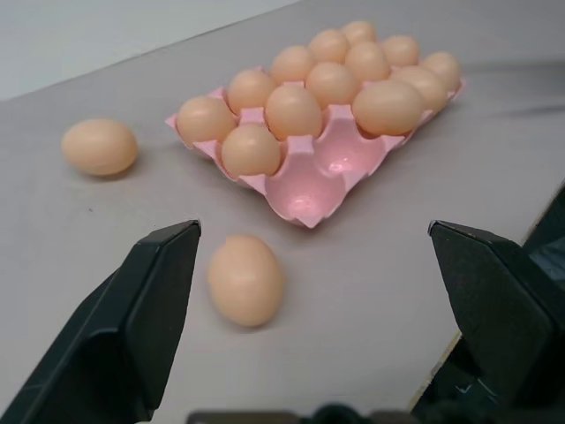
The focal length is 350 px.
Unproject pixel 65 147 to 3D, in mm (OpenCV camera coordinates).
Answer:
(-138, -42, 220)

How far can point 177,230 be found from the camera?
0.089 meters

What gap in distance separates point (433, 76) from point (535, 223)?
0.429 ft

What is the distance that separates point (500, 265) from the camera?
0.072 meters

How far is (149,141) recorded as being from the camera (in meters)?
0.270

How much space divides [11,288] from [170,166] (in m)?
0.121

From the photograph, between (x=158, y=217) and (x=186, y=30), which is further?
(x=186, y=30)

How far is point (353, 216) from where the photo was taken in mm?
236

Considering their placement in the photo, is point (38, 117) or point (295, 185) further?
point (38, 117)

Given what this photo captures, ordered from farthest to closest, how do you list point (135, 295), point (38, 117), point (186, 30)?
point (186, 30)
point (38, 117)
point (135, 295)

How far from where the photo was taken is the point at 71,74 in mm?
327

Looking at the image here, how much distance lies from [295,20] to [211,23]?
0.339 feet

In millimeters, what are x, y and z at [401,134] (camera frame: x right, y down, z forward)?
(83, -56, 243)

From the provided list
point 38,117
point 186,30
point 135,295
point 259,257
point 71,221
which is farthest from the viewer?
point 186,30

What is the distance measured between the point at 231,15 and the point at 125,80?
7.15 inches

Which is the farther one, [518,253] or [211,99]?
[211,99]

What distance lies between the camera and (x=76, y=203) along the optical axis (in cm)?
22.9

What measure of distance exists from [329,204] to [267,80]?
0.109 m

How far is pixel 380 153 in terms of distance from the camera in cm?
23.1

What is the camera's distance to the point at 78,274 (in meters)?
0.197

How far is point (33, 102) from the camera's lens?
0.297m

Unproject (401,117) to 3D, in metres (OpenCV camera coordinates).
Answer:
(0.079, -0.065, 0.233)
